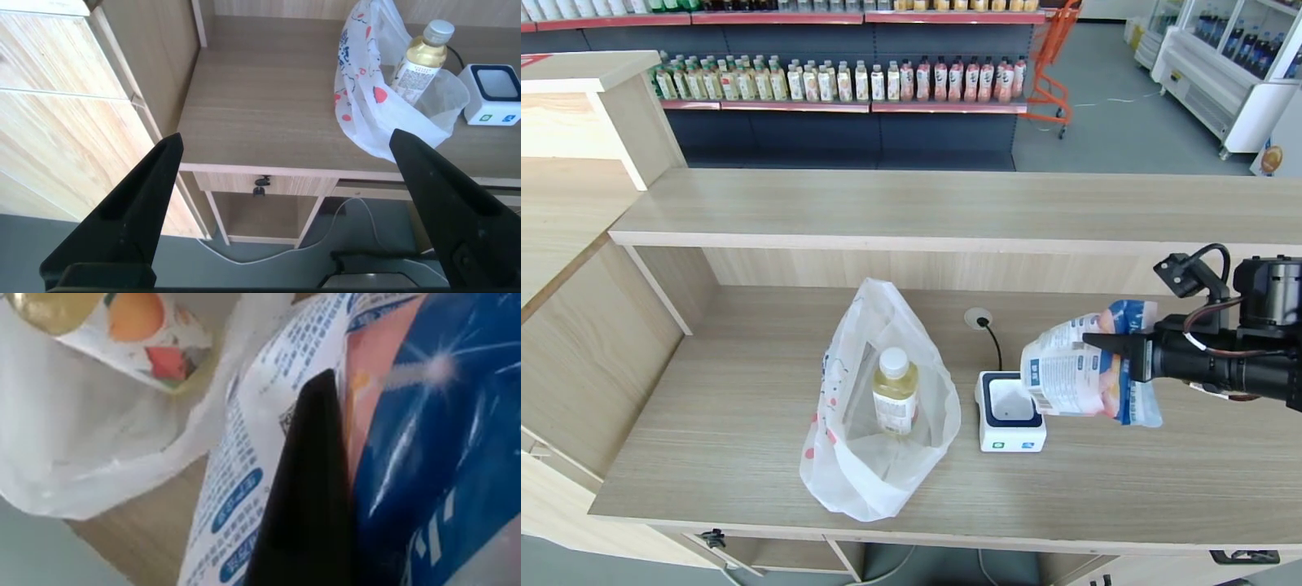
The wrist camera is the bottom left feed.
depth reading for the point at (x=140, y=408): 42.6 cm
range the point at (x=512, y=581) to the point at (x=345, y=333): 5.7 cm
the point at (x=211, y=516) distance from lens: 13.5 cm
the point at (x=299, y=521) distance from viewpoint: 8.5 cm
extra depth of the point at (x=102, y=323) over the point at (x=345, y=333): 22.5 cm
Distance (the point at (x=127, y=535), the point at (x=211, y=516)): 28.3 cm
